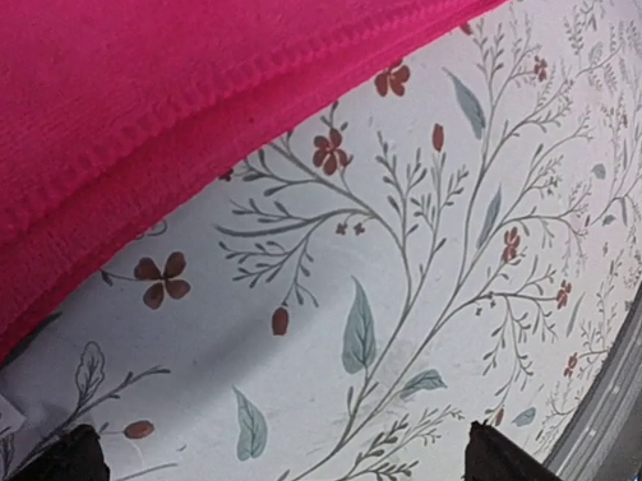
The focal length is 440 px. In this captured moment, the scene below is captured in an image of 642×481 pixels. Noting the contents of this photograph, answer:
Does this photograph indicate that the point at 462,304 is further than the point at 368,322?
Yes

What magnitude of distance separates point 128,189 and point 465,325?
0.455 feet

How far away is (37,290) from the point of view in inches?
3.01

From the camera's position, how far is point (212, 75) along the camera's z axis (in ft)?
0.278

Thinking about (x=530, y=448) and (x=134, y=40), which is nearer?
(x=134, y=40)

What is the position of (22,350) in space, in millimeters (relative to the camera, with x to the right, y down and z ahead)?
(-69, 26, 83)

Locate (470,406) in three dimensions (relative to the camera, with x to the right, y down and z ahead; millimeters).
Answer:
(69, 75, 182)

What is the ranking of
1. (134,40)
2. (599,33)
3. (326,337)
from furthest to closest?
(599,33) > (326,337) > (134,40)

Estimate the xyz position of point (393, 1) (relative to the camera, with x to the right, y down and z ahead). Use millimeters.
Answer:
(21, -66, 108)

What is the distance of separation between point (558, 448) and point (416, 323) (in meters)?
0.223

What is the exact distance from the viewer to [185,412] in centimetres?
10.8

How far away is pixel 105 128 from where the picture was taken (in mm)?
74

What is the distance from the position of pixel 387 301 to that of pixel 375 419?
4.5 centimetres

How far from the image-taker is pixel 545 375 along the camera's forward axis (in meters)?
0.225

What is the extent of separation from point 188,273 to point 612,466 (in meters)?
0.553

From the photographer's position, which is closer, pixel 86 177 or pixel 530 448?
pixel 86 177

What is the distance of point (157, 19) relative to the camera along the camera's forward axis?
7.6 centimetres

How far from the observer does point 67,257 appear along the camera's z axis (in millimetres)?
79

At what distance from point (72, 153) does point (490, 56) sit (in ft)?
0.521

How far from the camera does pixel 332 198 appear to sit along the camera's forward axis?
125 millimetres

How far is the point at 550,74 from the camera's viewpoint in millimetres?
191

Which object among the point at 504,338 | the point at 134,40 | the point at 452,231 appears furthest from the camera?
the point at 504,338

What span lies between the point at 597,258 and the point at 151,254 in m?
0.269
